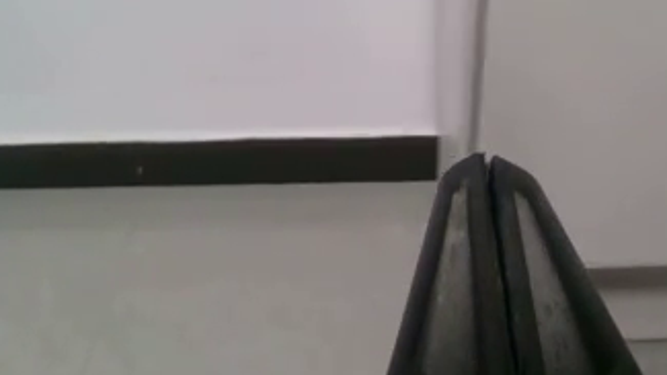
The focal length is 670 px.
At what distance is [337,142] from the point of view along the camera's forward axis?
2.413ft

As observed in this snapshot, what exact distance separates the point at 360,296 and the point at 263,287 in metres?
0.097

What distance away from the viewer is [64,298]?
698mm

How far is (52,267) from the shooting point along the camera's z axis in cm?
72.6

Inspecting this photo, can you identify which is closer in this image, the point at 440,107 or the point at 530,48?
the point at 530,48

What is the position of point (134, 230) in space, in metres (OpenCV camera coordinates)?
(-0.209, 0.047, 0.750)

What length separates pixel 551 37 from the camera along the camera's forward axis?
1.231ft

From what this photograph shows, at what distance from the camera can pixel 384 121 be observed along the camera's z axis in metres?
0.721

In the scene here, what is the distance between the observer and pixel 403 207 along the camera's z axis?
28.99 inches

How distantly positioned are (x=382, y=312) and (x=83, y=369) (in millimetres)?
277

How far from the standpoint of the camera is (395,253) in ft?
2.283

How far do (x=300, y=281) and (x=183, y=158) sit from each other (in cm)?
19.6

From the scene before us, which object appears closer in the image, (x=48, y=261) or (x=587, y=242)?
(x=587, y=242)

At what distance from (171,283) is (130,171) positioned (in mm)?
151

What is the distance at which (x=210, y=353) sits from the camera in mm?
638

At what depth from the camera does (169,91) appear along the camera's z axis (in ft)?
2.343

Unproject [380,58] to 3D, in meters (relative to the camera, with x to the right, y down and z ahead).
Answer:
(0.047, -0.128, 0.670)

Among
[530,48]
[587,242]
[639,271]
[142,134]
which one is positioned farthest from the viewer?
[142,134]

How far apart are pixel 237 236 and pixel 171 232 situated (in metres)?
0.071

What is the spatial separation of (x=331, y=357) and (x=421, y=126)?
0.863 ft

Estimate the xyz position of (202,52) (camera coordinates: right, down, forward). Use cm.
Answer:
(-12.6, -13.1, 68.2)

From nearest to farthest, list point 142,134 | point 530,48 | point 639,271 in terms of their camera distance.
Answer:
point 530,48 → point 639,271 → point 142,134
